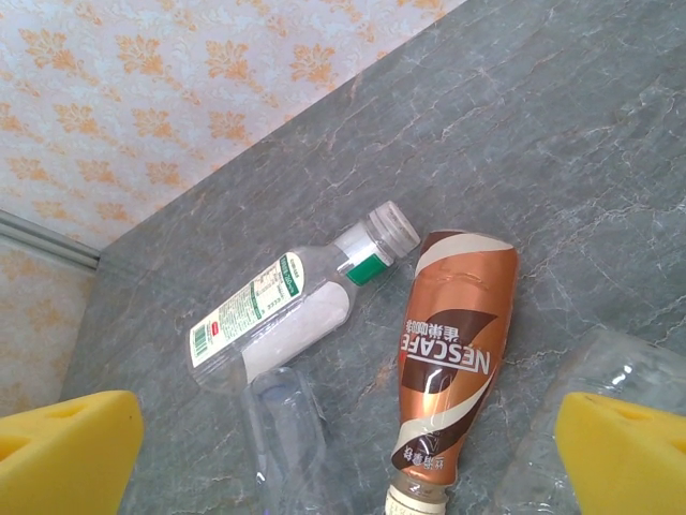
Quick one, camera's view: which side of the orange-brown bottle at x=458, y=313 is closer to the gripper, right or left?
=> Left
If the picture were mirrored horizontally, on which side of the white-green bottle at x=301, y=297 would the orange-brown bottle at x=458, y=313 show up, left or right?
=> Left
